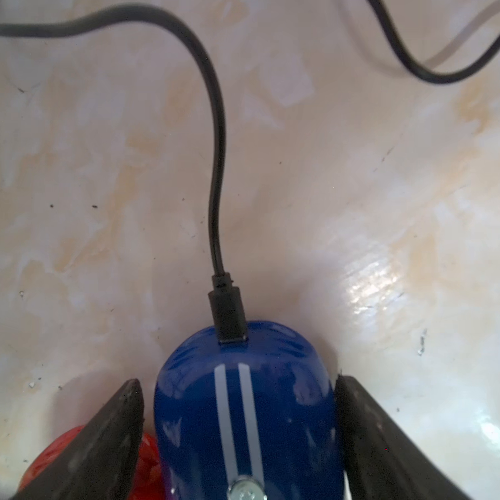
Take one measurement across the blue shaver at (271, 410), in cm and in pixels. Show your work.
Physical span ≈ 5.3 cm
Edges: (154, 410), (336, 410)
Span in pixels = 336 − 154 = 182 px
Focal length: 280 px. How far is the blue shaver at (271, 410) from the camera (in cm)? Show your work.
Depth = focal length × physical span ÷ span in pixels = 280 × 5.3 ÷ 182 = 8.2 cm
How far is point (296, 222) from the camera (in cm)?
9.4
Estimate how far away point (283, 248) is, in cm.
9.6
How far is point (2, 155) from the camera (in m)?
0.099
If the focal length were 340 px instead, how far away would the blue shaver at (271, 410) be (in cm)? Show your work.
Depth = focal length × physical span ÷ span in pixels = 340 × 5.3 ÷ 182 = 9.9 cm
